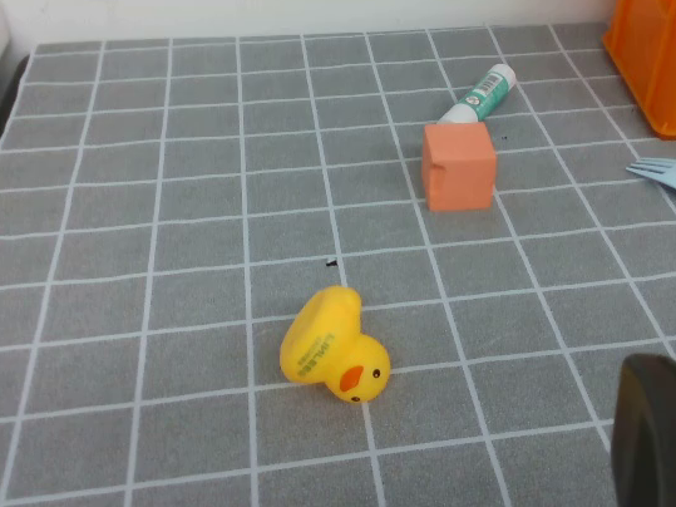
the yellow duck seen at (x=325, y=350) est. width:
1.8 in
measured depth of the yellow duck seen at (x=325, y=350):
12.5 in
